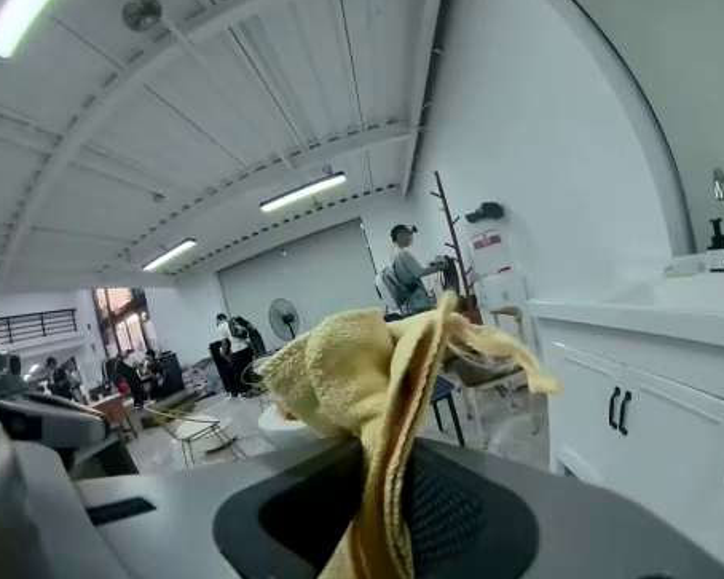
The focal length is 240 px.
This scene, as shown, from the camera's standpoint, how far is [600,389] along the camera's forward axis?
41.8cm

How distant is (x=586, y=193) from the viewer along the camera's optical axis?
30.49 inches

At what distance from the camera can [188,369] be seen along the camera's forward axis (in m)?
4.646

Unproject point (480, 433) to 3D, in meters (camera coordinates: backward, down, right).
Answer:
(-1.089, 0.786, 0.651)

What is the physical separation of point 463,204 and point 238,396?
4363mm

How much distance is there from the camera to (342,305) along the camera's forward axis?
14.864ft

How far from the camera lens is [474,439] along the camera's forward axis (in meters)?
1.137

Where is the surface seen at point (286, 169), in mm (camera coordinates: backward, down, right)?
(-2885, -1507, -957)

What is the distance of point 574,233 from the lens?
2.974 ft

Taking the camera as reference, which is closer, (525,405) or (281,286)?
(525,405)

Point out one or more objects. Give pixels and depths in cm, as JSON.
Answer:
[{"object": "cloth", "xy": [388, 412], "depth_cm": 8.6}]

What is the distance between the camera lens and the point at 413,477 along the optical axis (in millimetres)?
76

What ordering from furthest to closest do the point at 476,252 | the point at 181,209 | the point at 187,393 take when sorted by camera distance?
the point at 187,393
the point at 181,209
the point at 476,252

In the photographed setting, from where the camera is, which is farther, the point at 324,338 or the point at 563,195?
the point at 563,195

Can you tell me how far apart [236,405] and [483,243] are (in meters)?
3.796

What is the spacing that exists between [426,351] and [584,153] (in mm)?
1244

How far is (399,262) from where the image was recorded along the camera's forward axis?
255.2 cm

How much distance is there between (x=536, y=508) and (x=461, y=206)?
2.606 meters
